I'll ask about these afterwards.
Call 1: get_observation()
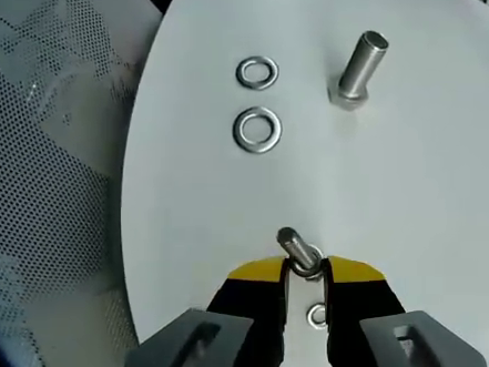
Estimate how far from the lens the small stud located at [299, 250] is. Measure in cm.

11.5

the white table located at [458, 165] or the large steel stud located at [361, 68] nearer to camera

large steel stud

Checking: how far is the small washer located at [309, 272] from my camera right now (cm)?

11.9

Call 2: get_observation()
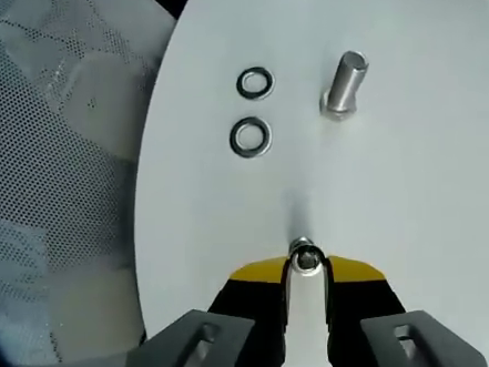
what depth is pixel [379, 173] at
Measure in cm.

17.2

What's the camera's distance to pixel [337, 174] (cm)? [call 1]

15.9

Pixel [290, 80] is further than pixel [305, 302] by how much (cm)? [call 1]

3.7

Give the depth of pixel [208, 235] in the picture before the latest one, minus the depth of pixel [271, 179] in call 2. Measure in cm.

-2.9

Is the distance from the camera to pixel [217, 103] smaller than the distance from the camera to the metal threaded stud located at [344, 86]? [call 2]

No.

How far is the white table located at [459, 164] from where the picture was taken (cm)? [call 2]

15.6

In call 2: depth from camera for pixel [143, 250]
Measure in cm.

20.0

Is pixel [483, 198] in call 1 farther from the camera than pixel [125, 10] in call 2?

No.

